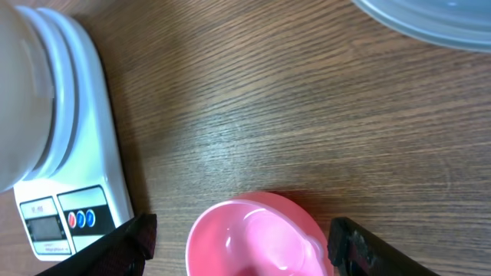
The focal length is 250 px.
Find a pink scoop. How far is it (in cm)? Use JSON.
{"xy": [249, 241], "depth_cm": 14.5}
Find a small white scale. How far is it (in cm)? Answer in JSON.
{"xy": [74, 205], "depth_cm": 20.0}
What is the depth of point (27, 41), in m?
0.155
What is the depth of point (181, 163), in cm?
17.3
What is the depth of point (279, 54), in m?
0.136
